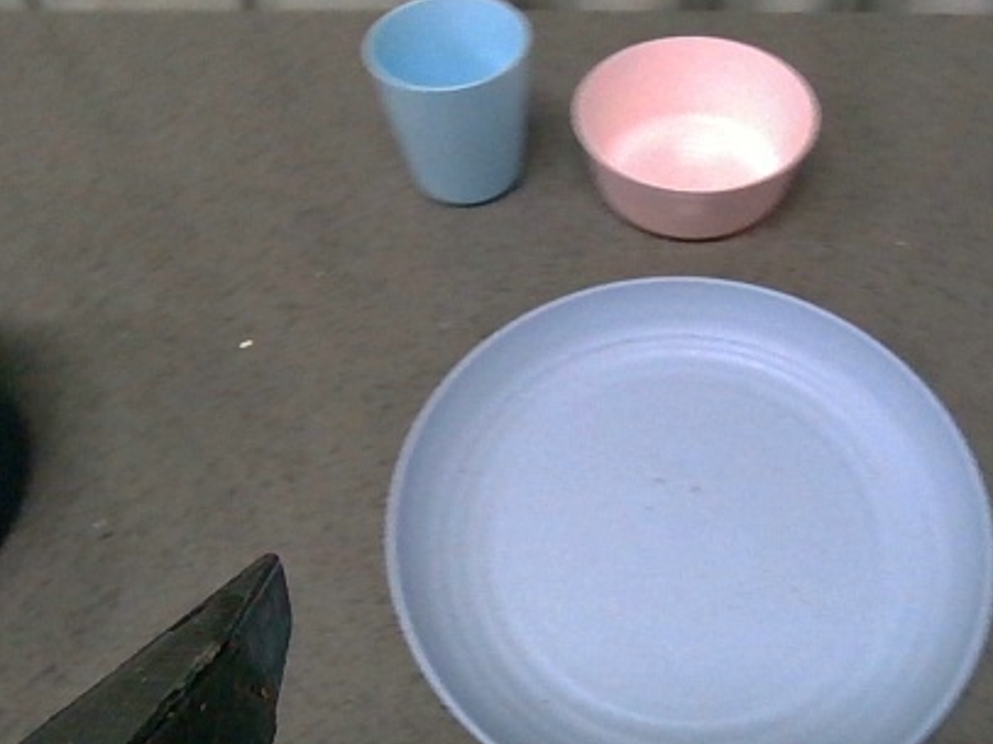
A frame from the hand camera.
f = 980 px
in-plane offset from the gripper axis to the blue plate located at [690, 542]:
right: 0.031 meters and down: 0.179 meters
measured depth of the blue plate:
0.376 meters
